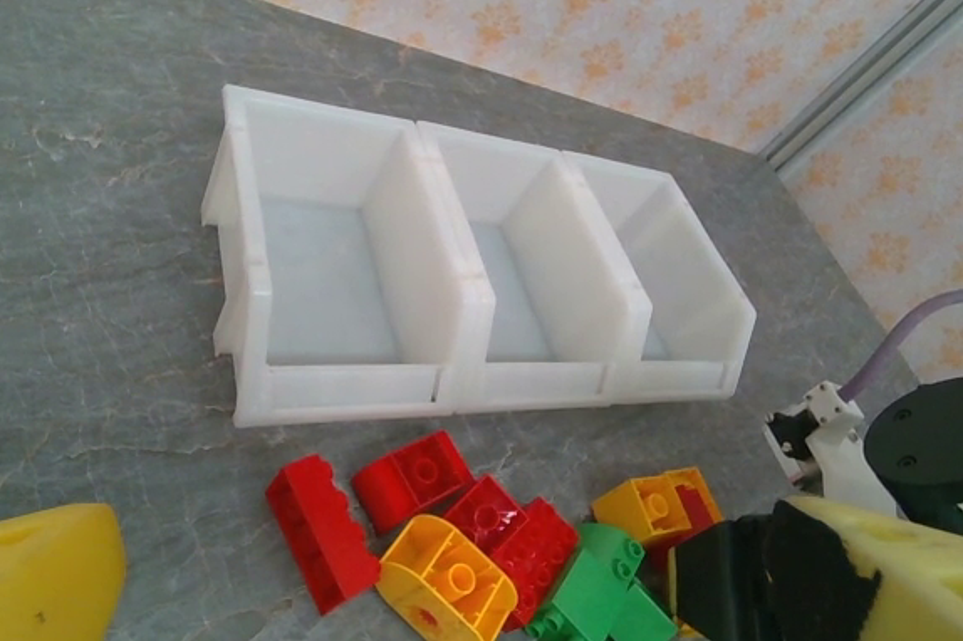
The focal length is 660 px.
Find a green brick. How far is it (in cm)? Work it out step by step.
Position in the image: (571, 623)
Endpoints: (552, 590), (611, 628)
Size in pixels = √((611 - 552)² + (628 - 590)²) = 70 px
True size ≈ 3.5 cm
Distance = focal length · true size / size in pixels = 660 · 3.5 / 70 = 33.0 cm
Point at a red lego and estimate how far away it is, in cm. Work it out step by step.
Position in the image: (326, 539)
Endpoints: (289, 465), (353, 595)
Size in pixels = √((353 - 289)² + (595 - 465)²) = 145 px
True size ≈ 6.2 cm
Distance = focal length · true size / size in pixels = 660 · 6.2 / 145 = 28.2 cm
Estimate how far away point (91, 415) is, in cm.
30.4
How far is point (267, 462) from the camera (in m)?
0.329
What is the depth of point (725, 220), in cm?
72.1
